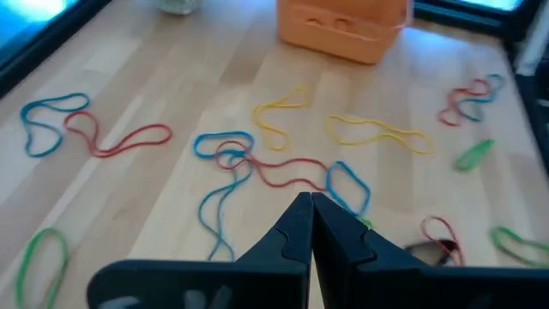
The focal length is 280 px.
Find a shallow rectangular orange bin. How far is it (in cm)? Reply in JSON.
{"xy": [352, 20], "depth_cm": 51.0}
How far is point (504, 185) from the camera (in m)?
0.355
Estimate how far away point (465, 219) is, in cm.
32.3
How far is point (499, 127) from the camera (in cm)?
41.2
